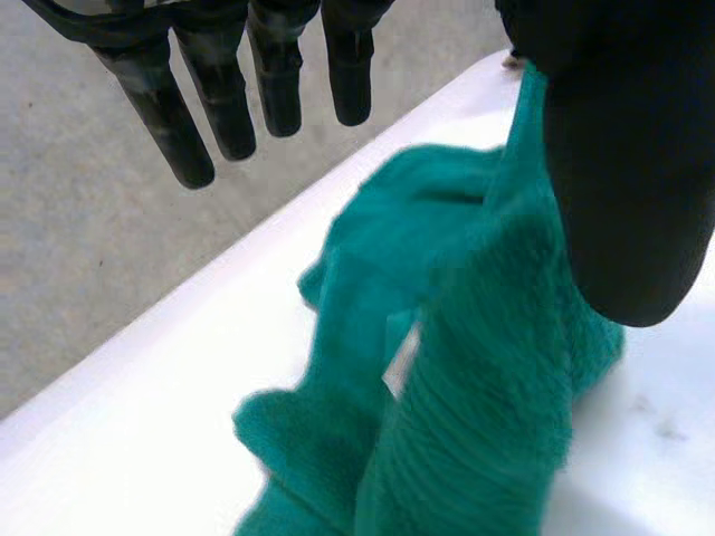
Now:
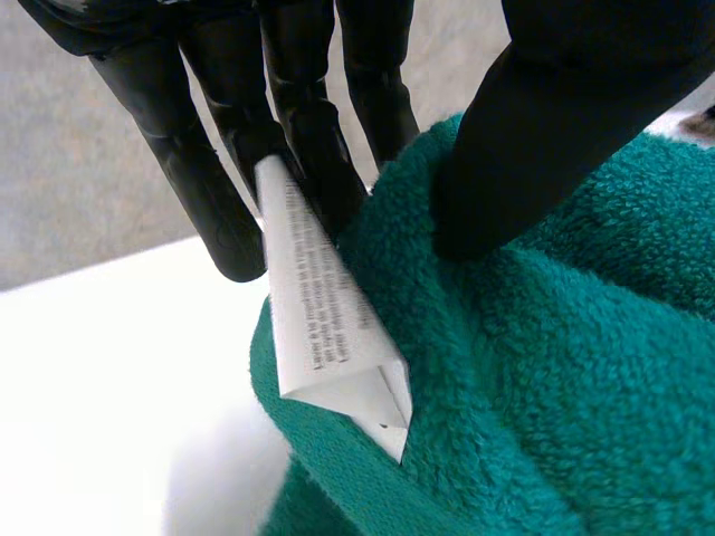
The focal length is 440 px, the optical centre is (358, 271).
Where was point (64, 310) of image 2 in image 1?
[52, 419]
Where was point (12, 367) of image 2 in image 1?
[23, 480]
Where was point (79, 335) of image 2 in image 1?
[70, 433]
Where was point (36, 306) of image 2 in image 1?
[28, 425]
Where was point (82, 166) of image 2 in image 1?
[21, 295]
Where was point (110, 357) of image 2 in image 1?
[97, 440]
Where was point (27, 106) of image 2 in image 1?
out of view
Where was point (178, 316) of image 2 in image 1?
[142, 387]
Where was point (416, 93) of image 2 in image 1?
hidden
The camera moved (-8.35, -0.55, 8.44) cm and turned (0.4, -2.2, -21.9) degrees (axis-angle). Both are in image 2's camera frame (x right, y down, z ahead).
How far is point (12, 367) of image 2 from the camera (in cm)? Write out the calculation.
Match in image 1: (23, 480)
Lens distortion: small
With the camera's turn undone = (23, 480) rotated by (-0.4, 2.2, 21.9) degrees = (-4, 344)
Parallax in y = 344 − 367 = -23 px
Pixels from centre = 344 − 271 = 73 px
Depth = (focal length × move down − pixels from centre × move ahead) ÷ parallax = (440 × (-0.55) − 73 × 8.44) ÷ (-23) = (-242 − 616.12) ÷ (-23) = -858.12 ÷ (-23) = 37.3 cm
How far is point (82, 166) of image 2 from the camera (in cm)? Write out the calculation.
Match in image 1: (21, 295)
Lens distortion: small
With the camera's turn undone = (21, 295) rotated by (-0.4, 2.2, 21.9) degrees = (61, 177)
Parallax in x = 61 − 82 = -21 px
Pixels from centre = 61 − 358 = -297 px
Depth = (focal length × move right − pixels from centre × move ahead) ÷ parallax = (440 × (-8.35) − (-297) × 8.44) ÷ (-21) = (-3674 − (-2506.68)) ÷ (-21) = -1167.32 ÷ (-21) = 55.6 cm
